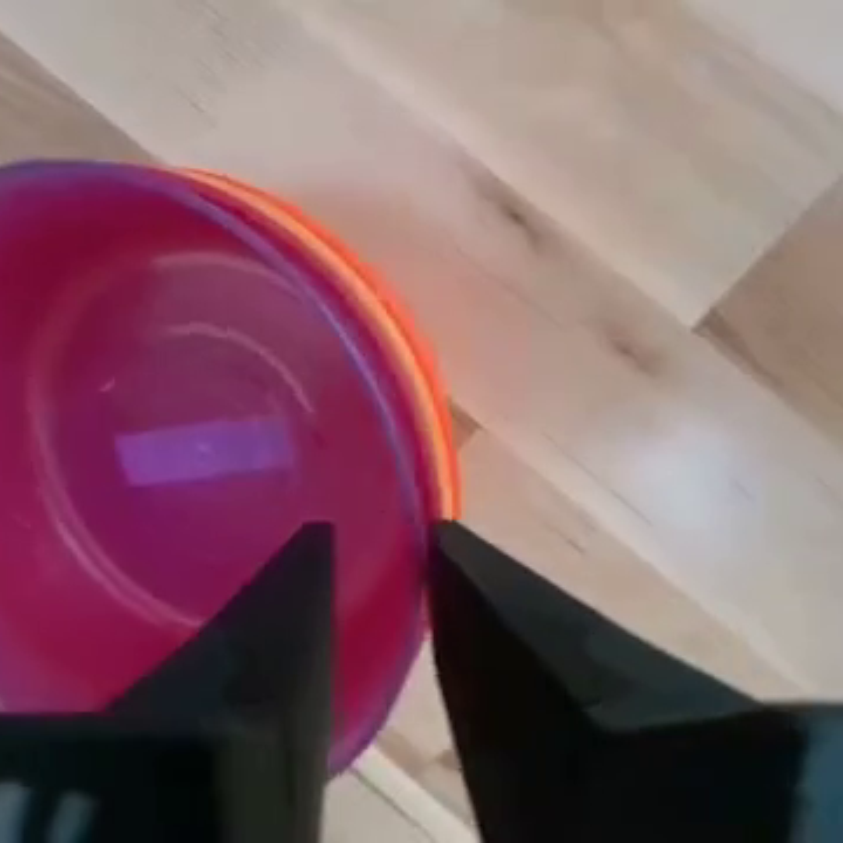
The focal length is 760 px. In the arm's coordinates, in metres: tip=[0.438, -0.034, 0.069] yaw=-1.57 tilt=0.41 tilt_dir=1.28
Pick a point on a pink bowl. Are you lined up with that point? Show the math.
Pink bowl: at (139, 446)
Spot straight below the gripper: (482, 431)
Offset right in the image ≈ -0.061 m
Offset up in the image ≈ 0.003 m
Image right, in the arm's axes = (cos(yaw), sin(yaw)) = (cos(-1.57), sin(-1.57)) = (0.001, -1.000)
Image up, in the arm's axes = (-sin(yaw), cos(yaw)) = (1.000, 0.001)
Move = offset right × image right + offset up × image up = -0.061 × (0.001, -1.000) + 0.003 × (1.000, 0.001) = (0.003, 0.061) m
Target = tip + move = (0.438, -0.034) + (0.003, 0.061) = (0.441, 0.027) m
Distance to move = √(0.003² + 0.061²) = 0.061 m
Lined up (within 0.02 m)? 0.061 ≥ 0.02, so no
